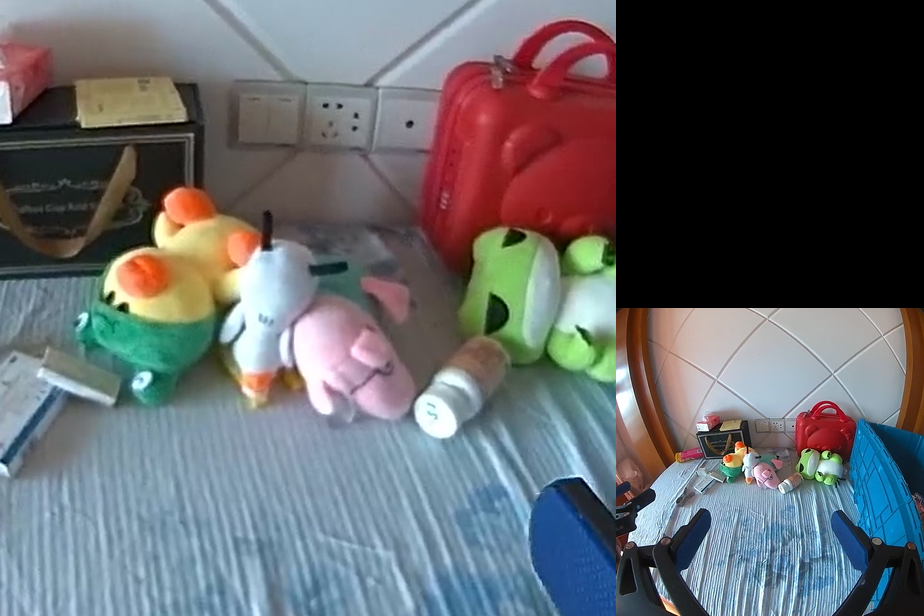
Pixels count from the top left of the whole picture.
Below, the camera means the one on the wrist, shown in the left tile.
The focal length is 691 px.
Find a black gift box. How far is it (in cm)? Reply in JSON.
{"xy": [68, 188], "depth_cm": 67.1}
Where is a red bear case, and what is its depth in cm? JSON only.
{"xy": [560, 171], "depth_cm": 65.7}
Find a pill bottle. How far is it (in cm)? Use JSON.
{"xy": [460, 389], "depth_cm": 57.9}
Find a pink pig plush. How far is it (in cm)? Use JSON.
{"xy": [353, 356], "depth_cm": 55.9}
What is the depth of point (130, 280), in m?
0.587
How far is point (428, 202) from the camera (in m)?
0.782
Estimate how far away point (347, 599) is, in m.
0.466
